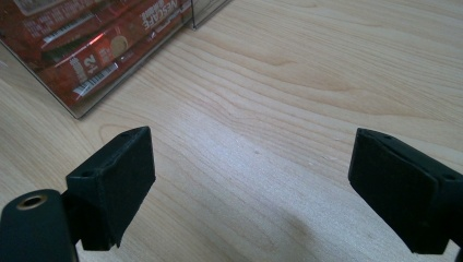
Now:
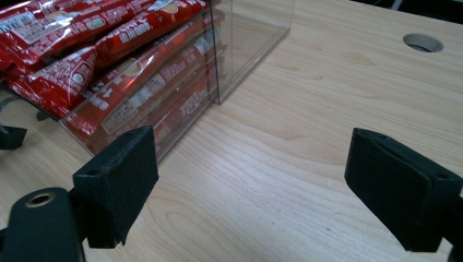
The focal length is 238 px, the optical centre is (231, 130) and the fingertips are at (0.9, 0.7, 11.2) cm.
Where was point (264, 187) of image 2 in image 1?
[247, 113]
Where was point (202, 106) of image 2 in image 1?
[173, 27]
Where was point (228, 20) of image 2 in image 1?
out of view
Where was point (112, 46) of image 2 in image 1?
out of view
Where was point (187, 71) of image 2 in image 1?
out of view
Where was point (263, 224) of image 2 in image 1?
[245, 152]
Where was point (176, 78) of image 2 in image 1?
out of view
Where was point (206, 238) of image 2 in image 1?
[173, 168]
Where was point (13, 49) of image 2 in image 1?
out of view
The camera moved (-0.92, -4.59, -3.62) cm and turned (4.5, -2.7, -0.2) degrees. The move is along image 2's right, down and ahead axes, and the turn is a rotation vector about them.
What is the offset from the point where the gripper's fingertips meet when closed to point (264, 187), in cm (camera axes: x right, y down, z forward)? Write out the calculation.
Same point in image 1: (247, 113)
Lens distortion: small
With the camera's turn undone = (247, 113) rotated by (-4.5, 2.7, 0.2) degrees = (258, 132)
Disparity in y = 132 - 187 = -55 px
Pixels from centre = 132 - 130 = 2 px
Depth = (focal length * move down - pixels from centre * move ahead) / disparity = (238 * (-4.59) - 2 * (-3.62)) / (-55) = (-1092.42 - (-7.24)) / (-55) = -1085.18 / (-55) = 19.7 cm
Right of the camera = (x - centre x) * depth / focal length = (264 - 231) * 19.7 / 238 = 2.7 cm
Down from the camera = (y - centre y) * depth / focal length = (187 - 130) * 19.7 / 238 = 4.7 cm
From the fingertips = (right, down, depth) - fingertips = (2.7, 4.7, 19.7) - (0.9, 0.7, 11.2) = (1.8, 4.0, 8.5) cm
If I closed now, would that point be between the fingertips? no
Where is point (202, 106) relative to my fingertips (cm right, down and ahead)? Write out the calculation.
Same point in image 1: (173, 27)
Lens distortion: small
With the camera's turn undone = (173, 27) rotated by (-4.5, 2.7, 0.2) degrees = (187, 49)
Disparity in y = 49 - 106 = -57 px
Pixels from centre = 49 - 130 = -81 px
Depth = (focal length * move down - pixels from centre * move ahead) / disparity = (238 * (-4.59) - (-81) * (-3.62)) / (-57) = (-1092.42 - 293.22) / (-57) = -1385.64 / (-57) = 24.3 cm
Right of the camera = (x - centre x) * depth / focal length = (202 - 231) * 24.3 / 238 = -3.0 cm
Down from the camera = (y - centre y) * depth / focal length = (106 - 130) * 24.3 / 238 = -2.5 cm
From the fingertips = (right, down, depth) - fingertips = (-3.0, -2.5, 24.3) - (0.9, 0.7, 11.2) = (-3.9, -3.2, 13.1) cm
If I closed now, would that point be between the fingertips? no
